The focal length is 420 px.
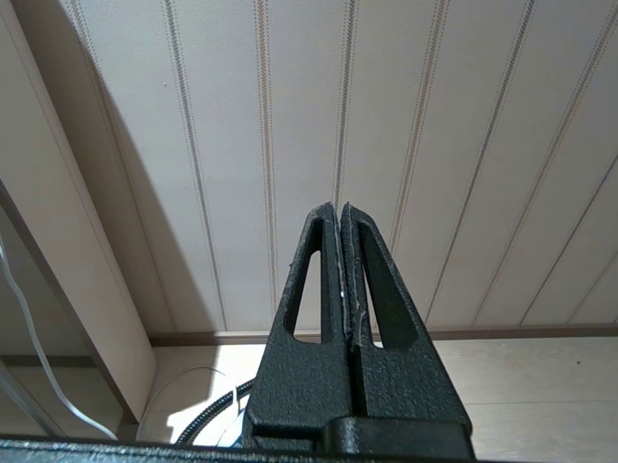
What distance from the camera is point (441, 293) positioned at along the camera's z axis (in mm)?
677

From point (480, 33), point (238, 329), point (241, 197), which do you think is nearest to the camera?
point (480, 33)

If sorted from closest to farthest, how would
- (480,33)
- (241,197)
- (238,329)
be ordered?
(480,33), (241,197), (238,329)

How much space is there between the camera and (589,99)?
1.472 feet

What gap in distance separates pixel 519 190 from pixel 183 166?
43.8 centimetres

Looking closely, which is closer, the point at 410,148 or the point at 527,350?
the point at 410,148

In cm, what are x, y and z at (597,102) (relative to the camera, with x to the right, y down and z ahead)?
(31.4, -14.1, 45.0)

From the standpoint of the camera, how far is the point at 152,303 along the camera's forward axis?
75.1cm

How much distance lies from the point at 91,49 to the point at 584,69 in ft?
1.727

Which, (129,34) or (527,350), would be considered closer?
(129,34)

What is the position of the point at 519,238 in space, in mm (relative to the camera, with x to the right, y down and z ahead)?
(298, 10, 587)

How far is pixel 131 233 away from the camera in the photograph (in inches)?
24.88

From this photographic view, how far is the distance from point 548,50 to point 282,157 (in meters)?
0.309

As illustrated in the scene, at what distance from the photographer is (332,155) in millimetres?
519

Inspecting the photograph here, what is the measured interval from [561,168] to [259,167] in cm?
37.5

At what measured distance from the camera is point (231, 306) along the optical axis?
74.2 centimetres

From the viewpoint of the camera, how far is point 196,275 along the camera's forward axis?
0.690 meters

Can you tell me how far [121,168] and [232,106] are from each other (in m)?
0.185

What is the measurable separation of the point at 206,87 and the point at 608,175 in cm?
49.8

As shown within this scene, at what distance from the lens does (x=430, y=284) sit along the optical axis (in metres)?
0.665

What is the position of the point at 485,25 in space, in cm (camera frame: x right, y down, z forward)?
(17.4, -20.3, 40.6)

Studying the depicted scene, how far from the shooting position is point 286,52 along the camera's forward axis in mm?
439
